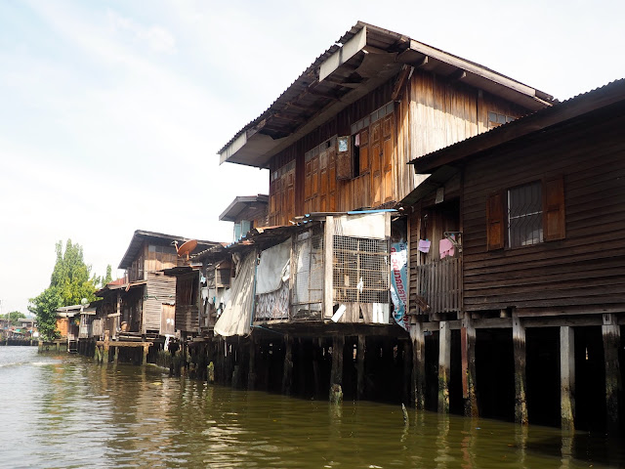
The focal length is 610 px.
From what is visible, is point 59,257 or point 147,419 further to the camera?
point 59,257

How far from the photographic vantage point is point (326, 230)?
1562 cm

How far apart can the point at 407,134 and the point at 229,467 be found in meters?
10.5

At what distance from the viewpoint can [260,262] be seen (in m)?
19.6

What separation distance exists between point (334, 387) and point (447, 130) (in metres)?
7.68

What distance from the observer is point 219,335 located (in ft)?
75.1

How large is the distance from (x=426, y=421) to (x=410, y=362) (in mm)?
3050

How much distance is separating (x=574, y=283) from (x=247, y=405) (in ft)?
29.2

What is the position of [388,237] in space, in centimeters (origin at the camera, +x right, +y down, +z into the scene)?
(199, 9, 1608)

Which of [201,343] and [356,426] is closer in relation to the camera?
[356,426]

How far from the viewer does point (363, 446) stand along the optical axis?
10156 mm

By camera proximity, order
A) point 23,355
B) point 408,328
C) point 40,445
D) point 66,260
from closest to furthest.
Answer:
point 40,445
point 408,328
point 23,355
point 66,260

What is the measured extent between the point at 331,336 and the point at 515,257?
642 centimetres

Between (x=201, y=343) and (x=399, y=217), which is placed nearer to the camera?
(x=399, y=217)

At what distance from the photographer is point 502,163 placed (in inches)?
505

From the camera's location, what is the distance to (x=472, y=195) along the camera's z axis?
1352 centimetres

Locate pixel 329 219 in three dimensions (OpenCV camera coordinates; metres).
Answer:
(0.44, -0.39, 15.71)

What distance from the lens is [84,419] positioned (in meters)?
13.3

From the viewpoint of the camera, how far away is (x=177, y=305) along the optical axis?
30.9m

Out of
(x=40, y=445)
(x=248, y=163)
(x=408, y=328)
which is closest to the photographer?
(x=40, y=445)

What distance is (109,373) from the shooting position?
30281mm

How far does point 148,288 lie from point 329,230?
2649cm

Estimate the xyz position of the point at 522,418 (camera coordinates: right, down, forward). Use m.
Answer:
(3.99, 3.49, 11.62)
